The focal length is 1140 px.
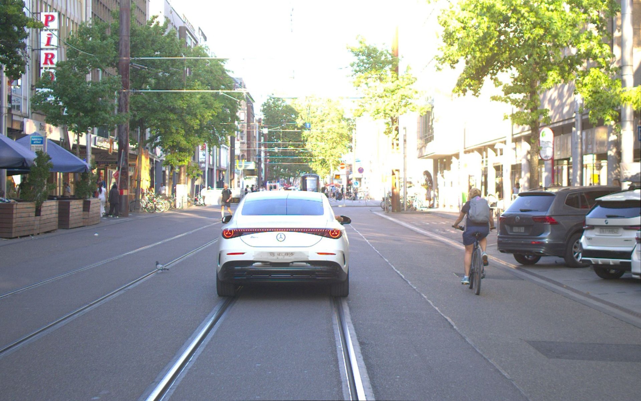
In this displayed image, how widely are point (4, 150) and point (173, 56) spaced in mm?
27267

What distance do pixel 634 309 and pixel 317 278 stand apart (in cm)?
465

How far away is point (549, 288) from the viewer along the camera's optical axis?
19.0m

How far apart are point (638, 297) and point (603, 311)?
231cm

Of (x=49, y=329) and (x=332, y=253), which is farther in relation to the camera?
(x=332, y=253)

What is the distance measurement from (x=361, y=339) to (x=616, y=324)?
3.95 meters

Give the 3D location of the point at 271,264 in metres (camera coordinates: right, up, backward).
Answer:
(-0.60, -0.87, -14.63)

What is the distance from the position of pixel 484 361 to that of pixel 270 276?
4821 millimetres

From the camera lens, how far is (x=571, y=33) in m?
27.6

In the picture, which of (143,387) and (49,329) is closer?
(143,387)

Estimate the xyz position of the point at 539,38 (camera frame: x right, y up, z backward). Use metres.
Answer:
(5.57, 3.96, -28.81)

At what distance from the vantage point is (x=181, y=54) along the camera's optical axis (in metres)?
59.7

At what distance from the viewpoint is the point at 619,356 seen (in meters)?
11.1

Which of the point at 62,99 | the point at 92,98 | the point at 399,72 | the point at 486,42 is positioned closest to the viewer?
the point at 486,42

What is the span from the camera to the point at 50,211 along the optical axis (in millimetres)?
35218

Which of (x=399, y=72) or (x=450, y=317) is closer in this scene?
(x=450, y=317)

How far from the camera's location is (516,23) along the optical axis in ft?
94.3

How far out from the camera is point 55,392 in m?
8.44

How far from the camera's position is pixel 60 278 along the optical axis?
62.1ft

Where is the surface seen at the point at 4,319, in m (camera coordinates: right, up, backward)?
(-3.61, -1.41, -13.17)

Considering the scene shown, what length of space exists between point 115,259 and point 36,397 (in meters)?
15.9

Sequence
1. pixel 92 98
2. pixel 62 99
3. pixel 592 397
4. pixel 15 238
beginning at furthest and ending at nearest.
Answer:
pixel 62 99 > pixel 92 98 > pixel 15 238 > pixel 592 397

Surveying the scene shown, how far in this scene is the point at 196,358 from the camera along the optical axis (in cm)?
1030
